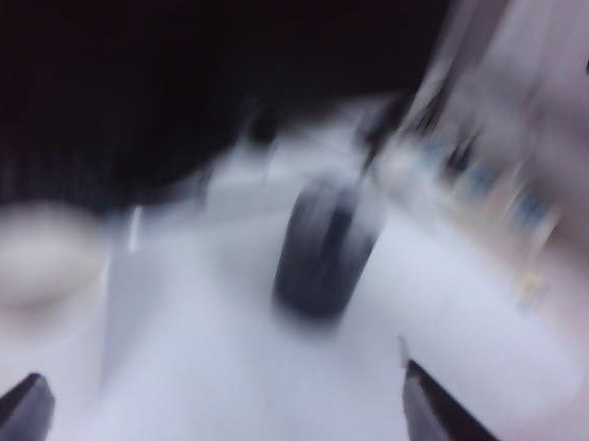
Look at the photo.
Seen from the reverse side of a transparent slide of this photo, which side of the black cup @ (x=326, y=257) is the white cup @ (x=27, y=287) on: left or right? right
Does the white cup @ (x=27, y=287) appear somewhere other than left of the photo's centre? no
